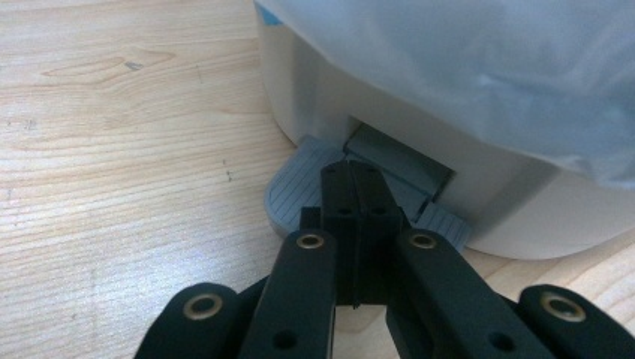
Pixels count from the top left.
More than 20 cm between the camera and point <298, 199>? No
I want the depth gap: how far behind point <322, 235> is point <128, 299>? 2.9 cm
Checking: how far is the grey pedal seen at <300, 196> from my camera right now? 10.1 cm
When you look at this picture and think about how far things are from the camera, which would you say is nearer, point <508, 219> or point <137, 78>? Point <508, 219>
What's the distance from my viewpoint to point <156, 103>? 15.4 cm
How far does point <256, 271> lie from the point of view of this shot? 11.1 cm
